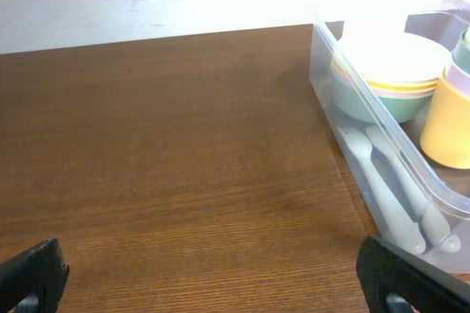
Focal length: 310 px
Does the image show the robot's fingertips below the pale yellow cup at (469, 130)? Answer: Yes.
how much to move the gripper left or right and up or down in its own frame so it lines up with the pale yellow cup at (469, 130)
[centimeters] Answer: Right: 22.0 centimetres, down: 3.2 centimetres.
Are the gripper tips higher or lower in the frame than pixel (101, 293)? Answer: Higher.
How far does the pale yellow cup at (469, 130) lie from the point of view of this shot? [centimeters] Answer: Approximately 26.2 centimetres.
